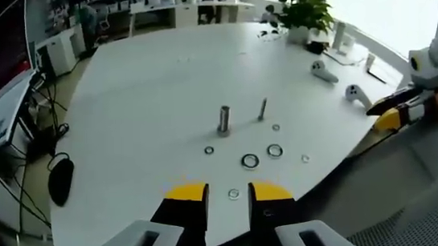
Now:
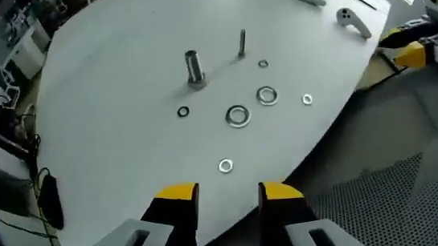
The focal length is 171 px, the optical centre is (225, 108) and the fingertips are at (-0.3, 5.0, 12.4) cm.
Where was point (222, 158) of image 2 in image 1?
[233, 188]
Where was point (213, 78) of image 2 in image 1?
[236, 130]
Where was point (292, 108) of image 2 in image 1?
[293, 163]
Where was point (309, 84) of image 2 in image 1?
[309, 147]
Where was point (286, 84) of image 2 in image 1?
[291, 145]
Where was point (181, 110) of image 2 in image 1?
[207, 149]
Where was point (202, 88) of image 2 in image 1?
[226, 136]
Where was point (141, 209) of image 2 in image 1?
[153, 213]
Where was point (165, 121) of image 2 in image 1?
[189, 155]
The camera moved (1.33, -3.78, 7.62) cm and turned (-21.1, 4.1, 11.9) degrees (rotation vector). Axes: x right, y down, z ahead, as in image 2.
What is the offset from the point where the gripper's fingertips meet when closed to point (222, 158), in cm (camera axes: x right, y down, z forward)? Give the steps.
Same point in image 1: (233, 188)
Lens distortion: too large to triangulate
Depth: about 22.3 cm
Right of the camera: about -0.3 cm
Down from the camera: about 6.7 cm
From the fingertips = (right, down, depth) - fingertips = (-0.3, 6.7, 22.3) - (-0.3, 5.0, 12.4) = (0.0, 1.7, 9.9) cm
Between the fingers? no
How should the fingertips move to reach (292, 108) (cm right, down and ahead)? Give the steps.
Same point in image 1: (293, 163)
Lens distortion: too large to triangulate
Depth: about 25.7 cm
Right of the camera: about 10.6 cm
Down from the camera: about 0.0 cm
From the fingertips = (right, down, depth) - fingertips = (10.6, 0.0, 25.7) - (-0.3, 5.0, 12.4) = (10.9, -5.0, 13.3) cm
Between the fingers? no
